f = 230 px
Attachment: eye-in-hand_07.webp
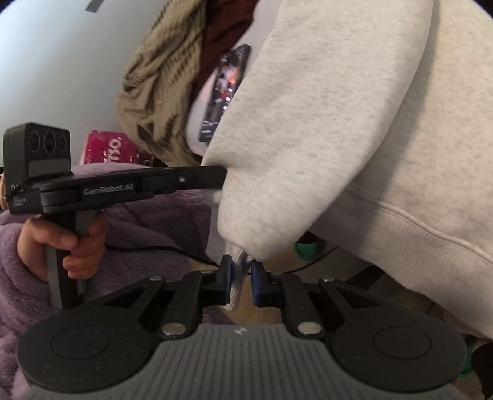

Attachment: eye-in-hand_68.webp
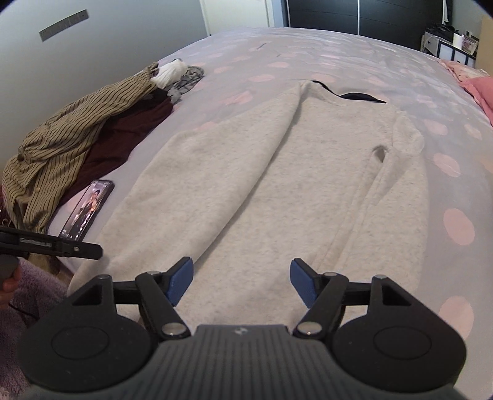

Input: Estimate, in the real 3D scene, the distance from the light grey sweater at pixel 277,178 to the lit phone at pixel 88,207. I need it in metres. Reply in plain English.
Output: I get 0.334 m.
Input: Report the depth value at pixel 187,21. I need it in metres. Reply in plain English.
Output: Approximately 1.783 m.
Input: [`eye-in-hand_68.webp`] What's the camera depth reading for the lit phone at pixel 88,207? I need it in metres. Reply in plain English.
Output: Roughly 0.349 m from the viewpoint.
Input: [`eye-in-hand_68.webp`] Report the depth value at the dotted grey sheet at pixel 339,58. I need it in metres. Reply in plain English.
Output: It's roughly 0.683 m from the lens.
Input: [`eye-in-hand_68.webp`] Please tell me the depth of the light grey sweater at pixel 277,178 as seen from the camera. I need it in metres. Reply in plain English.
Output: Roughly 0.324 m from the viewpoint.
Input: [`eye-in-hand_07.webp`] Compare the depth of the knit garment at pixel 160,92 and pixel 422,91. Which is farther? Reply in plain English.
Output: The knit garment at pixel 160,92 is farther.
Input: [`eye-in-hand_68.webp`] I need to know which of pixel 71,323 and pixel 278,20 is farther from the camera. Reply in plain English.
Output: I'd go with pixel 278,20.
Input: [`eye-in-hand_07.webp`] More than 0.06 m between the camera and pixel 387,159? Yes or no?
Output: Yes.
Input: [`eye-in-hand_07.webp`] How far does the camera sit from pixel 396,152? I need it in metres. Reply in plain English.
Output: About 0.124 m.
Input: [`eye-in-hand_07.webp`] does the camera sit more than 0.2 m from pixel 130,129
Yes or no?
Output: Yes.
